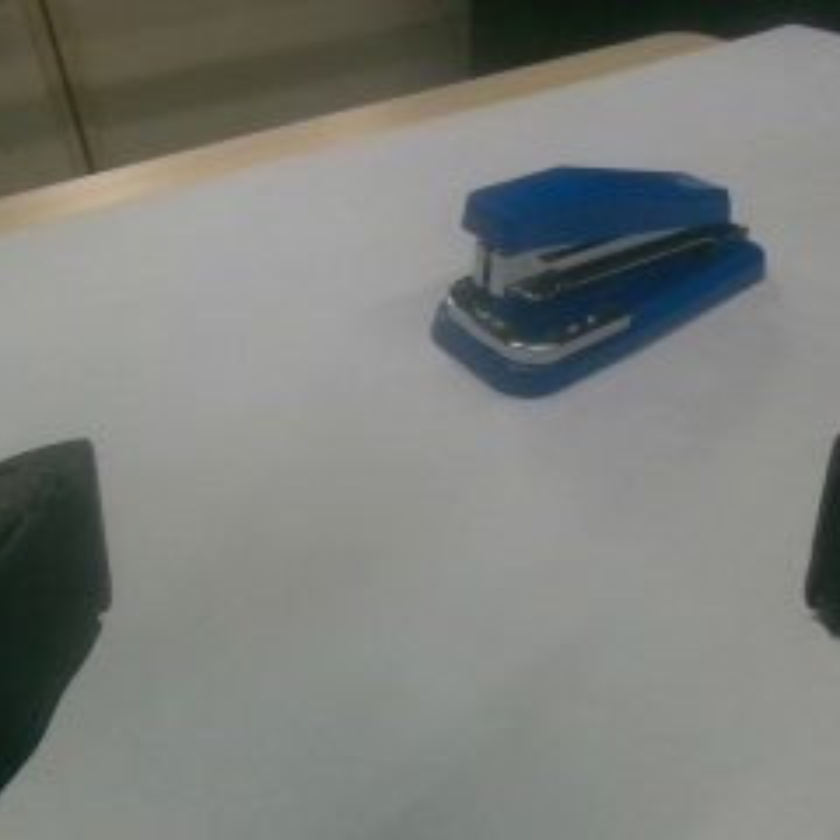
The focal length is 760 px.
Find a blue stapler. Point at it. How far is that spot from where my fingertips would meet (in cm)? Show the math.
Where the fingertips would meet: pixel (443, 470), depth ≈ 11.4 cm
Blue stapler: pixel (610, 250), depth ≈ 26.6 cm
Ahead = object depth − fingertip depth = 26.6 − 11.4 = 15.2 cm
Right of the fingertips ≈ 7.2 cm
Down from the fingertips ≈ -6.7 cm
Straight-line distance = √(ahead² + right² + down²) = √(15.2² + 7.2² + (-6.7)²) = 18.1 cm
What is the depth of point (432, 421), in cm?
24.4
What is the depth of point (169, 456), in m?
0.24
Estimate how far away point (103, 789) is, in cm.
16.0
